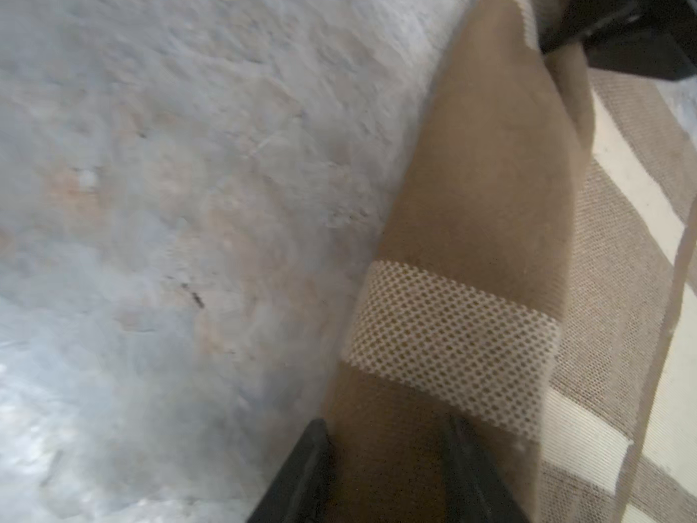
Input: pointing at the cloth seen at <516, 218>: required horizontal and vertical move
In inches, please.
Output: right: 1.7 inches, then up: 1.5 inches
Input: Give the depth of the cloth seen at <516, 218> relative to the camera. In inches, please.
Output: 4.7 inches
